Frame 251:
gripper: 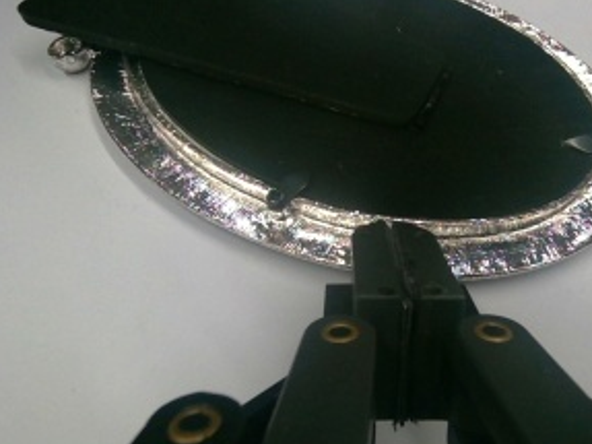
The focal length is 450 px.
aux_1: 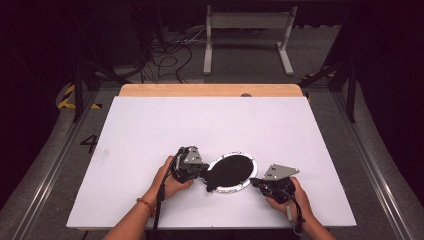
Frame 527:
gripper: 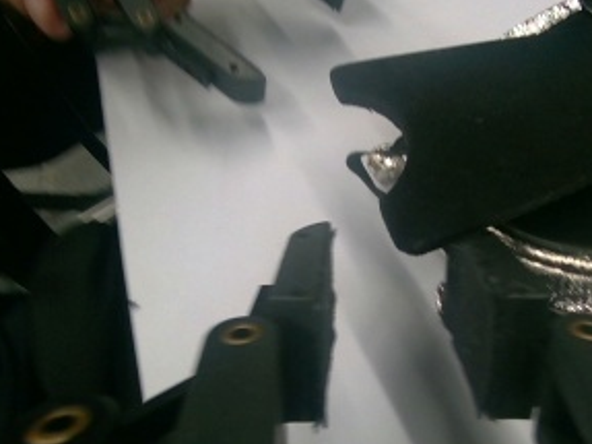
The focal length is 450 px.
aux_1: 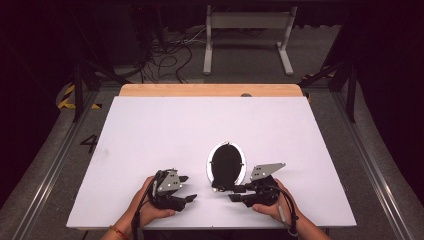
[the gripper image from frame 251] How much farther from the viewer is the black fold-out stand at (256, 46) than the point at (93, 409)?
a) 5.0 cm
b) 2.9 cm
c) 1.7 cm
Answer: a
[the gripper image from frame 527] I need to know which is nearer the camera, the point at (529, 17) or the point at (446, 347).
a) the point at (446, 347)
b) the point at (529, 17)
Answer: a
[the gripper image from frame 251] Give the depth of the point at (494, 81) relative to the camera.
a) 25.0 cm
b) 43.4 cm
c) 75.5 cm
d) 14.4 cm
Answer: d
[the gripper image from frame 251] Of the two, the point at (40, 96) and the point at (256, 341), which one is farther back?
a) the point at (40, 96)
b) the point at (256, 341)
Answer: a
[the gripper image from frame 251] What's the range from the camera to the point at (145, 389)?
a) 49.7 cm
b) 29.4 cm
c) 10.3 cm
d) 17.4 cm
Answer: c
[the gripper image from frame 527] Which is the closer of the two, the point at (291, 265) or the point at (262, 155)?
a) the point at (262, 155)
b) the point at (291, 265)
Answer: b
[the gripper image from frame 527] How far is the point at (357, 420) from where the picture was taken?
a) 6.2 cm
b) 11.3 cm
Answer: b
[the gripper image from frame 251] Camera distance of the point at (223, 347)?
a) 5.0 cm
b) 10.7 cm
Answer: b
